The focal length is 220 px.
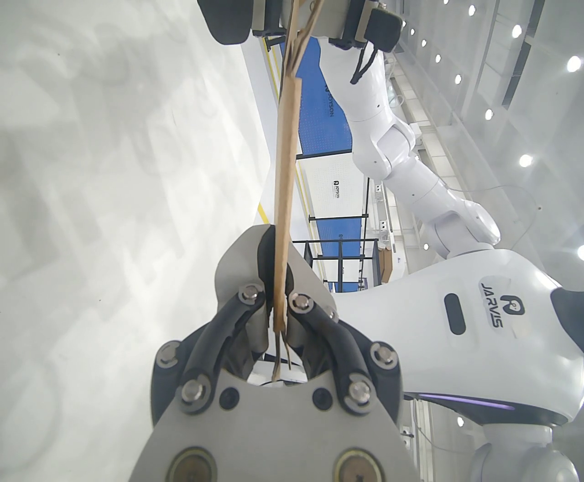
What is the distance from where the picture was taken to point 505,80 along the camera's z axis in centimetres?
312.5

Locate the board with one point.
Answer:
[285,159]

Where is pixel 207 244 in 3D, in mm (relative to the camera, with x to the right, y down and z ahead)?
(-120, 0, 366)

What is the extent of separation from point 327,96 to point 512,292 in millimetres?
3074

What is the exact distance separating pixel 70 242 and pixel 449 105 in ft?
21.45

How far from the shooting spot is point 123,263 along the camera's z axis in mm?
219

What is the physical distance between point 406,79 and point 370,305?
7.24 metres

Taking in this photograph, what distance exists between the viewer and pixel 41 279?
151mm

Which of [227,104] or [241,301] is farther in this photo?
[227,104]

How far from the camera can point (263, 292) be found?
0.297ft

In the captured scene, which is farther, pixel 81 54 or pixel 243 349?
pixel 81 54

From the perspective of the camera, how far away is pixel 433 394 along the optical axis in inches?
13.88

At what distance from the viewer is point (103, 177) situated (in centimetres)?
19.9

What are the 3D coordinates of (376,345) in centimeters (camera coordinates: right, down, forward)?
(3.4, 3.5, 7.4)

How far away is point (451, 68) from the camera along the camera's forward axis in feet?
13.77

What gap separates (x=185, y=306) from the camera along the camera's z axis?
30.9cm

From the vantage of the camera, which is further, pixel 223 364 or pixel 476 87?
pixel 476 87

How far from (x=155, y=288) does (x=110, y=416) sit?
131mm
